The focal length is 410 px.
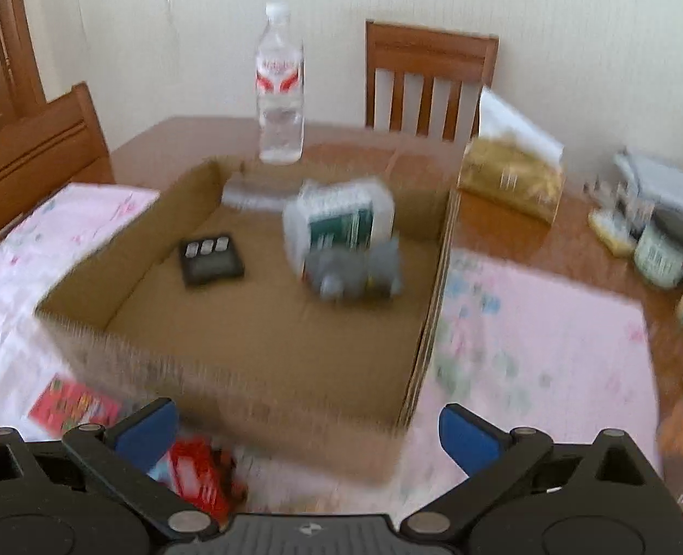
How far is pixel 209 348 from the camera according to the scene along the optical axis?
280mm

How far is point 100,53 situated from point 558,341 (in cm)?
187.7

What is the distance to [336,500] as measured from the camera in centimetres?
21.3

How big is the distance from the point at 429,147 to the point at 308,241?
375mm

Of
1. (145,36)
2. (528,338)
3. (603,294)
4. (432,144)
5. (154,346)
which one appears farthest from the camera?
(145,36)

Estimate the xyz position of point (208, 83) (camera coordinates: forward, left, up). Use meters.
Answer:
(1.326, 0.476, 0.731)

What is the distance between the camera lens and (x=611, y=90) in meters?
0.933

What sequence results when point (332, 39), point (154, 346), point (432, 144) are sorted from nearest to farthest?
point (154, 346) < point (432, 144) < point (332, 39)

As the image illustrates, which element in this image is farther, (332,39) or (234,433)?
(332,39)

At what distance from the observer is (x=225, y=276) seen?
1.071 feet

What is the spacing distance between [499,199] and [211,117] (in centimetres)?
54.2

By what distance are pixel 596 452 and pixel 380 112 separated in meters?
1.255

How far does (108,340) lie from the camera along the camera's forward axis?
7.91 inches

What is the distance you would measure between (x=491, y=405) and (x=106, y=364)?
10.25 inches

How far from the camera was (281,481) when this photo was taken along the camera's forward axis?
221mm

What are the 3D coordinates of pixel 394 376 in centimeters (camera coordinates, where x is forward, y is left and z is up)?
(26.4, -3.6, -6.6)

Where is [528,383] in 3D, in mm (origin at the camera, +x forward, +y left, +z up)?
(278, -144, -77)

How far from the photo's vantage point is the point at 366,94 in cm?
115.2

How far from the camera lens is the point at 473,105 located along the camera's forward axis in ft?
3.551

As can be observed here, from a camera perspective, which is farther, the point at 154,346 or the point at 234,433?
the point at 154,346

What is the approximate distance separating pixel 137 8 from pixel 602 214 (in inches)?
63.71

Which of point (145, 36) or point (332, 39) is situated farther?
point (145, 36)

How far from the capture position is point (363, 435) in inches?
6.85
